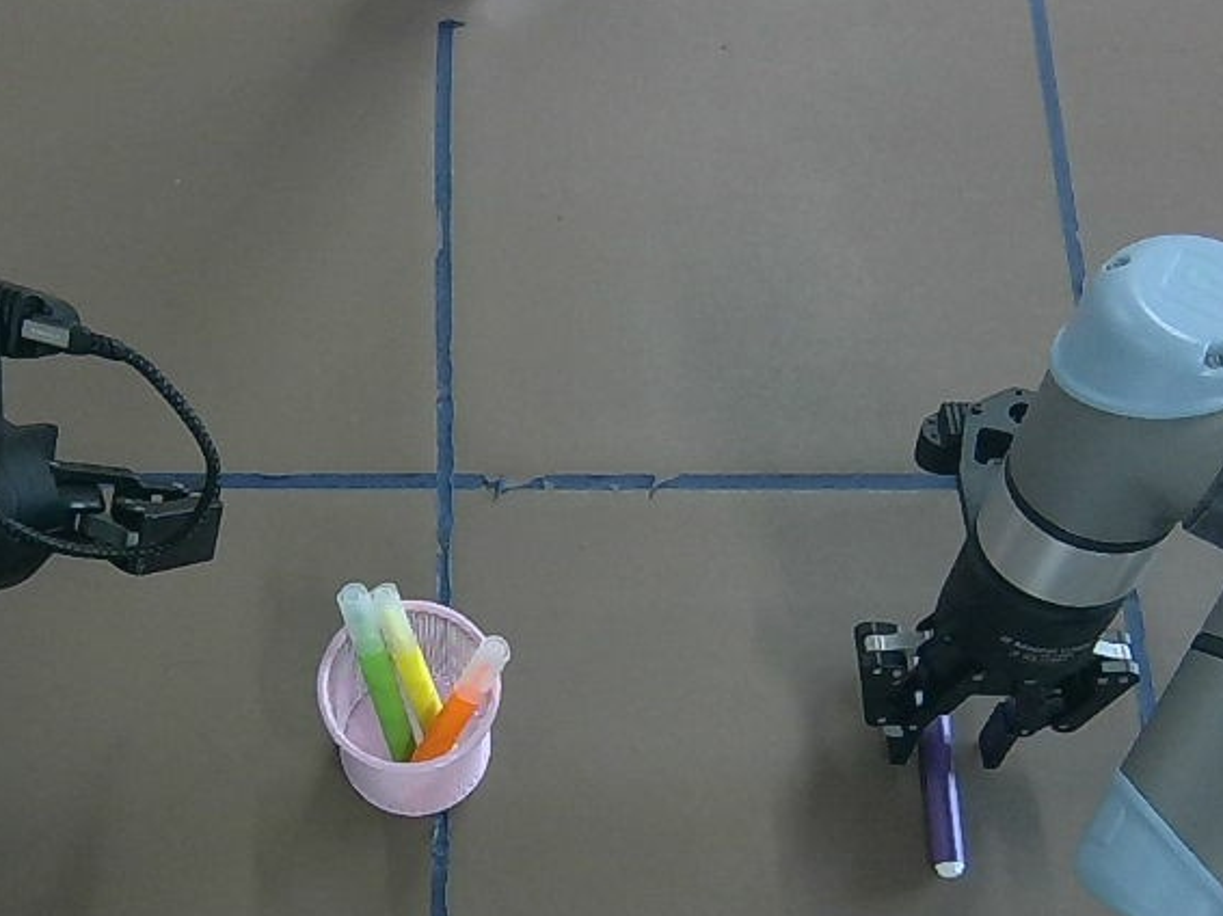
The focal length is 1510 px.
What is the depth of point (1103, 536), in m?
0.620
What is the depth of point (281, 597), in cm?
86.9
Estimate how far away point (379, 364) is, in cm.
93.0
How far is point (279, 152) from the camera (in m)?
0.980
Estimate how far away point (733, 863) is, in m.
0.818
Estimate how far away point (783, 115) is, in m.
0.989
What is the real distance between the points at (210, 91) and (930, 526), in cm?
54.3
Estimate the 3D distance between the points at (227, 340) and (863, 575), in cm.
41.0
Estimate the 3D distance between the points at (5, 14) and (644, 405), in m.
0.518
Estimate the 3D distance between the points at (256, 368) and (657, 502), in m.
0.260
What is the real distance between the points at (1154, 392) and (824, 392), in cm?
38.0
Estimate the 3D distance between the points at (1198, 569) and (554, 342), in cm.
40.5
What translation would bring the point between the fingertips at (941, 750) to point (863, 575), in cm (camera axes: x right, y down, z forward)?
-3.0, -9.9, 4.9
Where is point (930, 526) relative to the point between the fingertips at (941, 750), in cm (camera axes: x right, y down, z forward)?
1.2, -12.9, 5.9
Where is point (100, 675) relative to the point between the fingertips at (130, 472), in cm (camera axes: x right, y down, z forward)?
-4.3, 10.0, 11.5
